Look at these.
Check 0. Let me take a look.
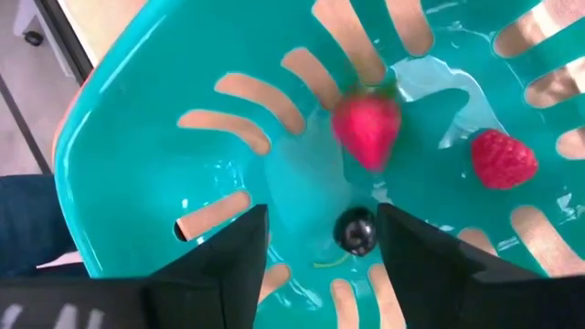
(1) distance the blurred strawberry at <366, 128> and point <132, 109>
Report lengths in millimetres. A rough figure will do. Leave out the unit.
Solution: 103
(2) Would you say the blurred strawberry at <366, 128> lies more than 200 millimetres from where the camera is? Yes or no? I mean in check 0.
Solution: No
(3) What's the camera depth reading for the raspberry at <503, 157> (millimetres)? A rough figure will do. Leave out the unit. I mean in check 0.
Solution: 132
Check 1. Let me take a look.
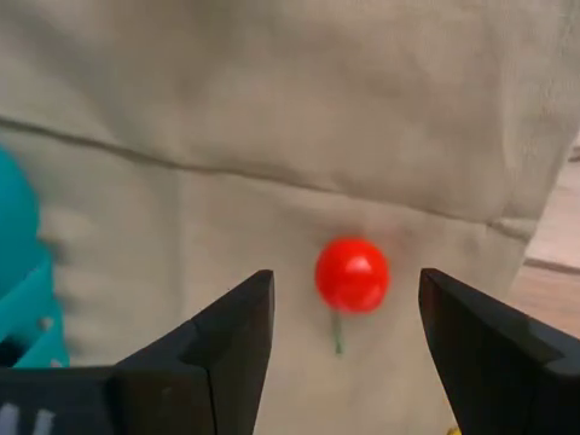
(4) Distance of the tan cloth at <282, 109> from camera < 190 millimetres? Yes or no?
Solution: Yes
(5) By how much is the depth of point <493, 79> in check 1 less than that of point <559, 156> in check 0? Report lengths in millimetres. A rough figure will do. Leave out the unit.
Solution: 27
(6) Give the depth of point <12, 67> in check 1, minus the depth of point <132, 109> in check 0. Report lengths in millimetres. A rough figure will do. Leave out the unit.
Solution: 27
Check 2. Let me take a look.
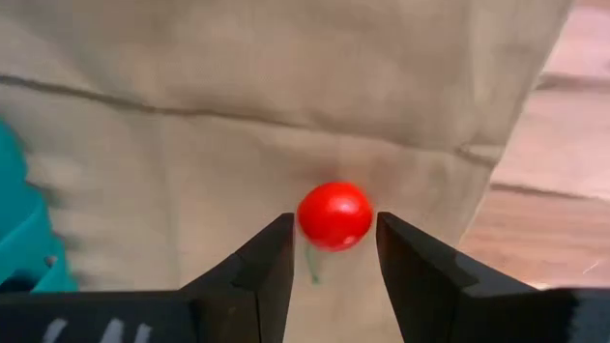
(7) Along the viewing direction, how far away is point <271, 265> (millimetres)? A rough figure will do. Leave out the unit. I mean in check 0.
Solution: 194
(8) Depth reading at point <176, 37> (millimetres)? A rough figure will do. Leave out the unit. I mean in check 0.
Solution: 89
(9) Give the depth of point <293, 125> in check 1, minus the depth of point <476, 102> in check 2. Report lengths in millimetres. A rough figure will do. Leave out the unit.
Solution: 24
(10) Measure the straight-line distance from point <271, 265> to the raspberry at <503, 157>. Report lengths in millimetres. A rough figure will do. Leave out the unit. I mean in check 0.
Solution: 143
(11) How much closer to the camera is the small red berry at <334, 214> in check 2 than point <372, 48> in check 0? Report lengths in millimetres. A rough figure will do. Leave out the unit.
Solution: 48
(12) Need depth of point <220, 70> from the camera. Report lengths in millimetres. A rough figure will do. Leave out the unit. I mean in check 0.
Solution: 116
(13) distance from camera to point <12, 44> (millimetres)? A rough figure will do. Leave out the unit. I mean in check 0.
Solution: 1524
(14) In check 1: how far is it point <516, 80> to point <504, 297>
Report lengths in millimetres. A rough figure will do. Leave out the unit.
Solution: 74
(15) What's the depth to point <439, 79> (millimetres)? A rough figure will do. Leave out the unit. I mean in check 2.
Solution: 98
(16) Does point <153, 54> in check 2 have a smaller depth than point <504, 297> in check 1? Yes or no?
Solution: Yes
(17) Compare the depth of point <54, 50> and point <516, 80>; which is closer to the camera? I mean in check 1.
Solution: point <516, 80>
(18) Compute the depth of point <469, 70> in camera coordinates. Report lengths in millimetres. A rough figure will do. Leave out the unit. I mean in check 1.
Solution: 108
